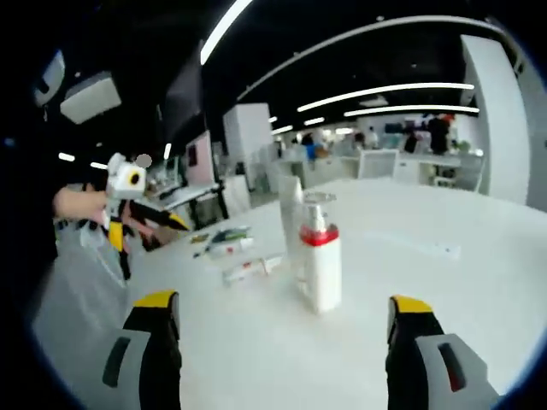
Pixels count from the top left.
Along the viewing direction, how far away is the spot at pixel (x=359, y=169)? Somewhere near 63.0 in.
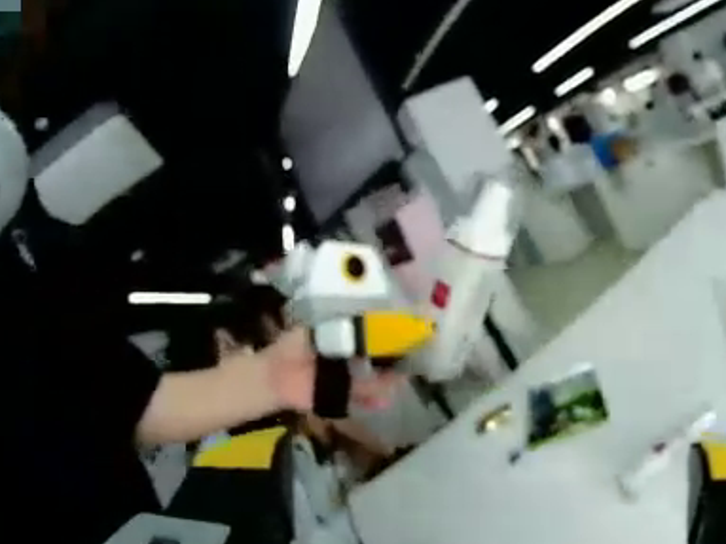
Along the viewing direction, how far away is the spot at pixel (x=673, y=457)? Somewhere near 10.8 in.
